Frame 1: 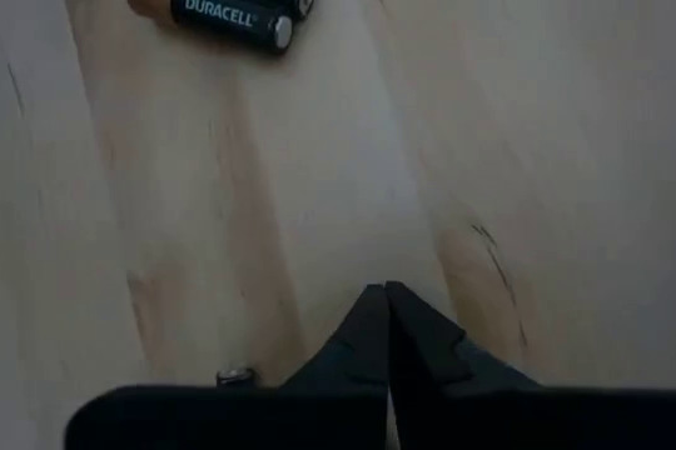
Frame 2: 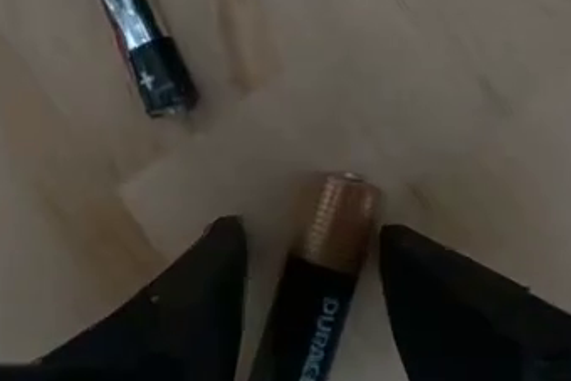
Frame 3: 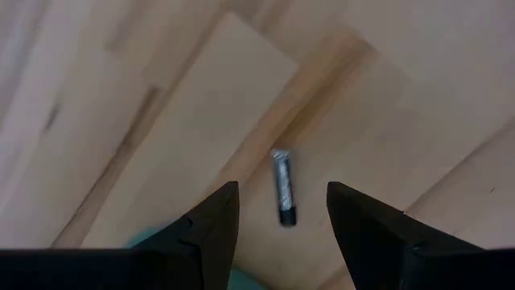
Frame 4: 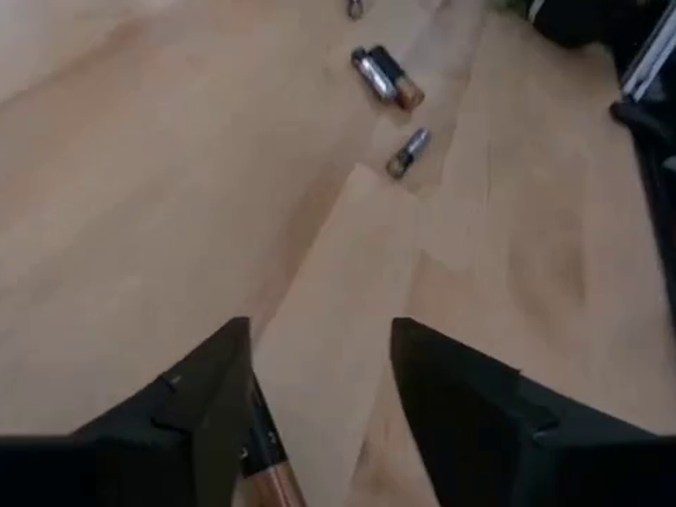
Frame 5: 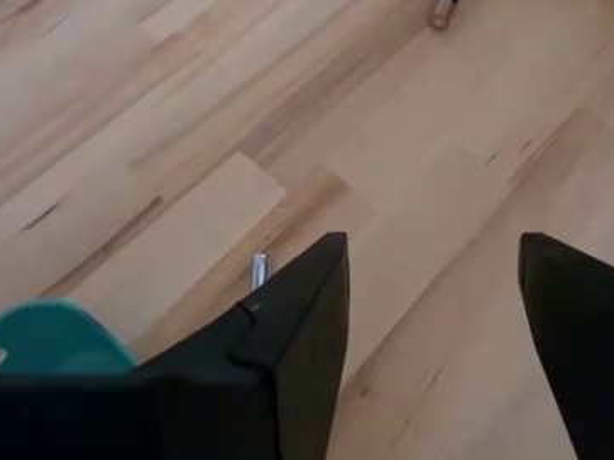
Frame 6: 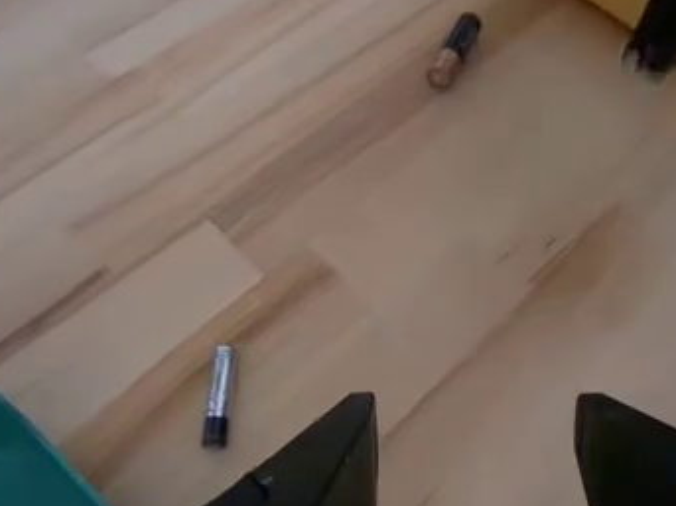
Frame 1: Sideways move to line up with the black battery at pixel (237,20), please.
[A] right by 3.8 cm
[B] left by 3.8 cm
[B] left by 3.8 cm
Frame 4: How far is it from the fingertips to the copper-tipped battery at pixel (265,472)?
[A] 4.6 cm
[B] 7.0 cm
[A] 4.6 cm
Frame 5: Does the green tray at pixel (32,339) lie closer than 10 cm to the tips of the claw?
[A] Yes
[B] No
[B] No
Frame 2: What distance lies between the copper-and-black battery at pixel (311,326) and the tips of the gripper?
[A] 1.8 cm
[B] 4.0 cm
[A] 1.8 cm
